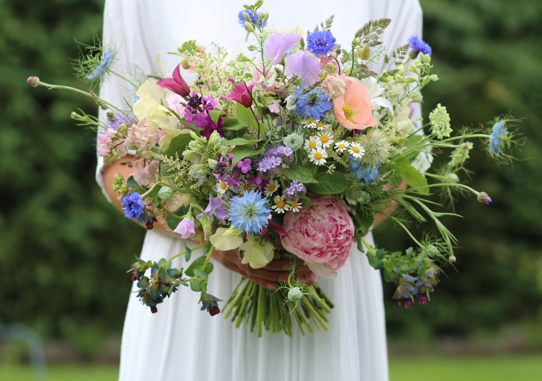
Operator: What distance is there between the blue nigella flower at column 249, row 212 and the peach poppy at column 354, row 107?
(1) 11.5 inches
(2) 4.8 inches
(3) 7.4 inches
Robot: 3
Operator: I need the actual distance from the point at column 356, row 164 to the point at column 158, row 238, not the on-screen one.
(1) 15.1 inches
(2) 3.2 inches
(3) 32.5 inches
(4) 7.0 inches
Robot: 1
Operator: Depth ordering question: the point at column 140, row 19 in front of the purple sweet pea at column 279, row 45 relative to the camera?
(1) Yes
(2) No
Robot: 2
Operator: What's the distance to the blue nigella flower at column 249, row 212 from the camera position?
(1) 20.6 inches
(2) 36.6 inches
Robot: 2
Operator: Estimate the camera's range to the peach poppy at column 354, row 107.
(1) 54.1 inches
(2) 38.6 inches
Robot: 2
